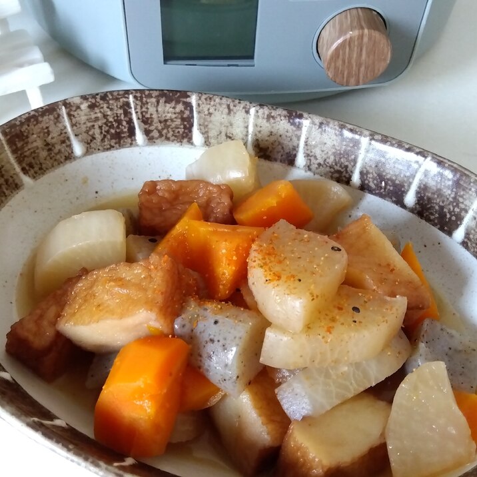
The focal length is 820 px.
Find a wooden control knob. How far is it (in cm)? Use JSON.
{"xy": [354, 46], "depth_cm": 34.2}
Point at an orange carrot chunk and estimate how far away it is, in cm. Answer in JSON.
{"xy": [141, 397], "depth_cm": 26.6}
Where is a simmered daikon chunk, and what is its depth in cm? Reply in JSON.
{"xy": [338, 332], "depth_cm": 27.2}
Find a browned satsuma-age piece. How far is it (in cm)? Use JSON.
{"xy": [126, 302], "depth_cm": 28.0}
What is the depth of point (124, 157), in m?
0.354
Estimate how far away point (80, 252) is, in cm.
31.4
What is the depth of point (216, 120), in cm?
35.0
